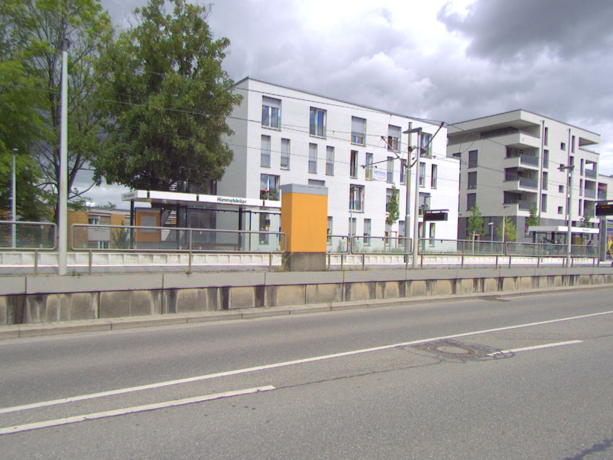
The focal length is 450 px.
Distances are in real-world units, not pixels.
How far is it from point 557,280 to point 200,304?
15.7m

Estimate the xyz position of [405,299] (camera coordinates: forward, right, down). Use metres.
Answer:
(12.39, 2.64, 1.81)

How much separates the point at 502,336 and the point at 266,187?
30.1 m

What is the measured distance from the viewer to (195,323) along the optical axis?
27.3 feet

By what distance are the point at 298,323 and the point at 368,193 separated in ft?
119

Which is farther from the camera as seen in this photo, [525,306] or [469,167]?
[469,167]

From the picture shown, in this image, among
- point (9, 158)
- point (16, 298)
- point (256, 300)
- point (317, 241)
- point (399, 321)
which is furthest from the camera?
point (9, 158)

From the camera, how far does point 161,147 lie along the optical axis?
2173cm

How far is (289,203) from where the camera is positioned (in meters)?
10.6

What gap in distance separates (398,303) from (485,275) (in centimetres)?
530

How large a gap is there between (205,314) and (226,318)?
510mm

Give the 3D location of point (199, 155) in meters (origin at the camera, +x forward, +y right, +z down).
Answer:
(21.63, -5.27, -3.52)

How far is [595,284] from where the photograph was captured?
19733mm

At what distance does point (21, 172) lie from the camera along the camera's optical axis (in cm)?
2424

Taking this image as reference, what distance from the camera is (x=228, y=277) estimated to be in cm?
945

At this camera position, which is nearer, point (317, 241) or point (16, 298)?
point (16, 298)

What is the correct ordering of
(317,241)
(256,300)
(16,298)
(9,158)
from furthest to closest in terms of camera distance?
(9,158)
(317,241)
(256,300)
(16,298)

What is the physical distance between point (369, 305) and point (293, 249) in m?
2.42

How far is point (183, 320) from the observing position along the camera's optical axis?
828cm

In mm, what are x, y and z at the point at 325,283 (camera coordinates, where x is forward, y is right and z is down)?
(11173, 439, 1283)

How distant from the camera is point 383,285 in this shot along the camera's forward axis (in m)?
12.6

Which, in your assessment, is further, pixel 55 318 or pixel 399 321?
pixel 399 321

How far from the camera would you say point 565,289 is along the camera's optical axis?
17.4 meters
